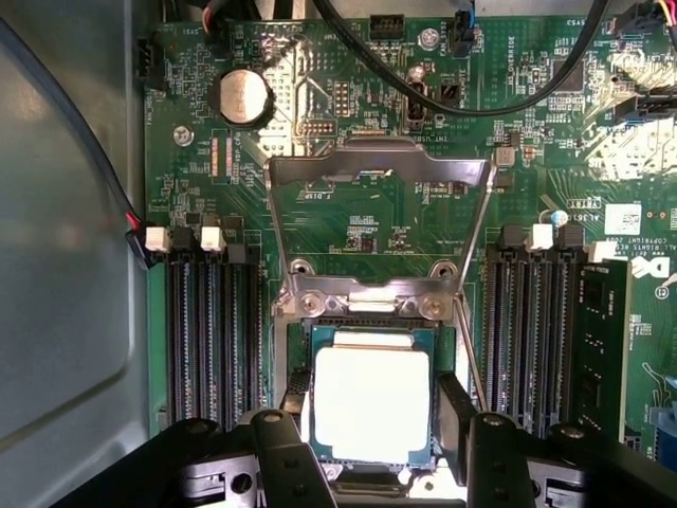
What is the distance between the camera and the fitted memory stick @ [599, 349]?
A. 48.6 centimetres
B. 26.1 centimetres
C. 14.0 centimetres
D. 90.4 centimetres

C

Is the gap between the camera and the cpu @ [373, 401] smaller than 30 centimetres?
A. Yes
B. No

A

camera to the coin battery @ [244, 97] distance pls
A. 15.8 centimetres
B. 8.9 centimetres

A

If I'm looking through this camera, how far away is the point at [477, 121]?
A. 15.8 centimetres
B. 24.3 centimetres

A

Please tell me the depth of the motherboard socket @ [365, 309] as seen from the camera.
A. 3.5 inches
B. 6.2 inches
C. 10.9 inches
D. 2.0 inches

B

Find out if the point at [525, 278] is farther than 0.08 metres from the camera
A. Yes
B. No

A

